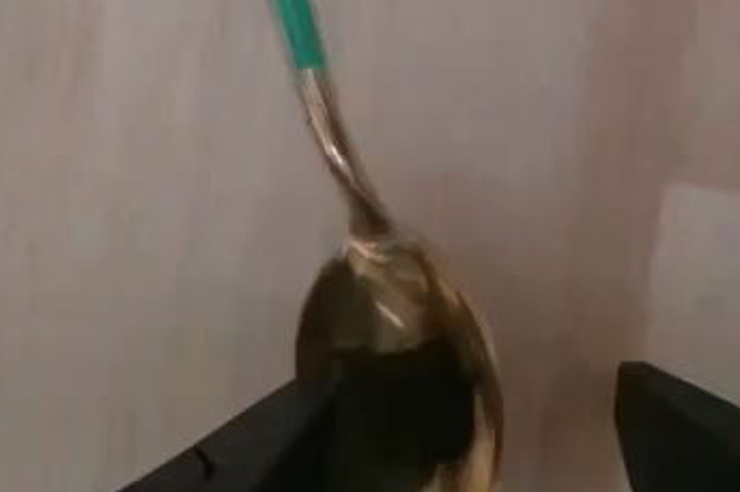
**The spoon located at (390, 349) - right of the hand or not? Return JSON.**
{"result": false}

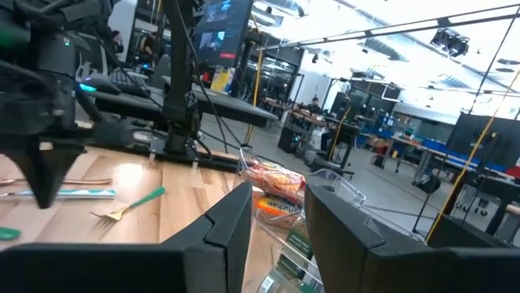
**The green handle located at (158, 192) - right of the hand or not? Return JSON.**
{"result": false}

